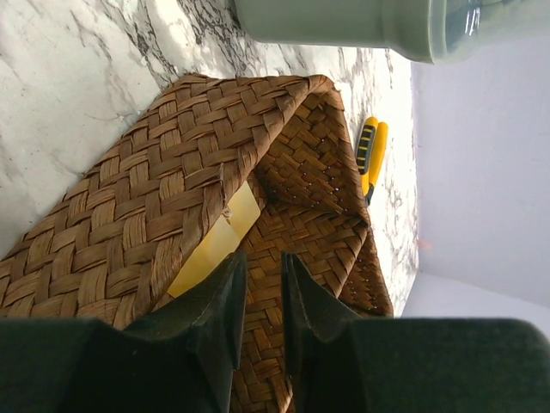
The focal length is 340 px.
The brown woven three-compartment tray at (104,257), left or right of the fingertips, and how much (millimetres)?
left 44
